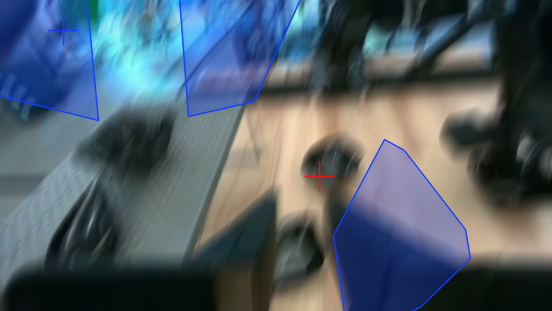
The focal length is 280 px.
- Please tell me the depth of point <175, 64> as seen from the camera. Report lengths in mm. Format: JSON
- {"value_mm": 3175}
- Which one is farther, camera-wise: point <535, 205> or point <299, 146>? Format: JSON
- {"value": "point <299, 146>"}
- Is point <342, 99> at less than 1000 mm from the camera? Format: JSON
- {"value": true}
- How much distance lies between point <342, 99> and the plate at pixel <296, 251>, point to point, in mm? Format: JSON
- {"value_mm": 389}
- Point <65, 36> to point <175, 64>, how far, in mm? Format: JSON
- {"value_mm": 1690}
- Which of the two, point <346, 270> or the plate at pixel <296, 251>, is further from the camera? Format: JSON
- {"value": "plate at pixel <296, 251>"}
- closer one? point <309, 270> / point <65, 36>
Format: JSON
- {"value": "point <309, 270>"}
